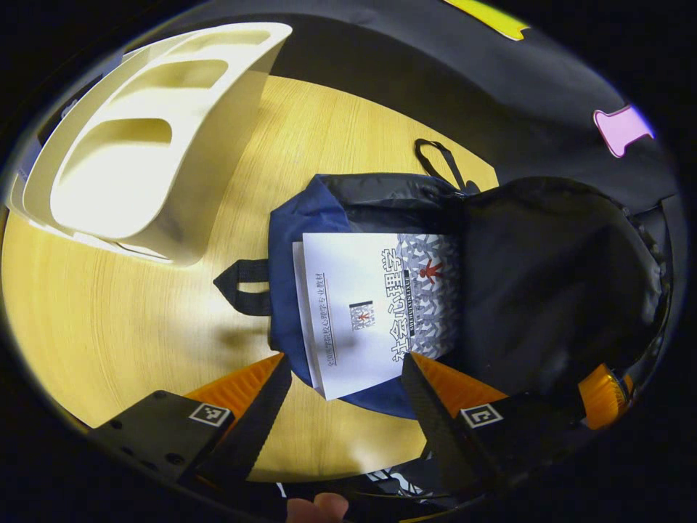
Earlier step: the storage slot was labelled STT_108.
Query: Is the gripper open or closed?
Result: Open
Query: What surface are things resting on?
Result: They are resting on a light wood-grain tabletop.
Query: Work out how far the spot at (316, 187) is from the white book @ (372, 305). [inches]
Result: approximately 6.0 inches
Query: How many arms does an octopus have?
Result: An octopus has eight arms.
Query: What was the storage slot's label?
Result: The storage slot was labelled STT_108.
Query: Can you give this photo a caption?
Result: A robot gripper hovers near a Chinese psychology textbook lying on an open backpack.
